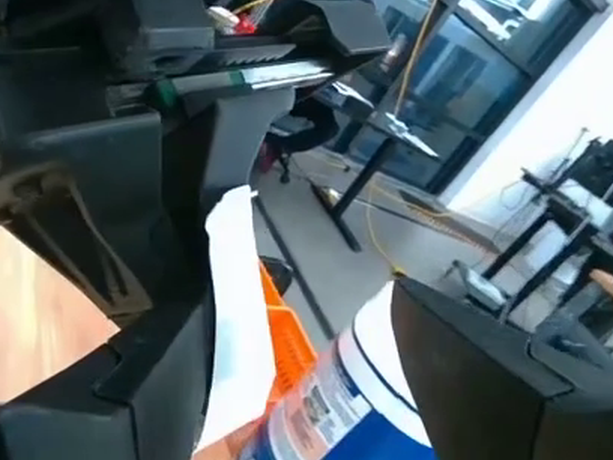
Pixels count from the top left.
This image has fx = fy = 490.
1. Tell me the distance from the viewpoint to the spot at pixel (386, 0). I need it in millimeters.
3718mm
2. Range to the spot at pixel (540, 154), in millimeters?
4953mm
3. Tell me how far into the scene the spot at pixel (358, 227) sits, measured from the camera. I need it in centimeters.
365.3cm
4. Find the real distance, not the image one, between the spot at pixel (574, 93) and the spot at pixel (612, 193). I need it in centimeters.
198.0cm
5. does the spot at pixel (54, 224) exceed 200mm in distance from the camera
No
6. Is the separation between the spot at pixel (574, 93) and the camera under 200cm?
No
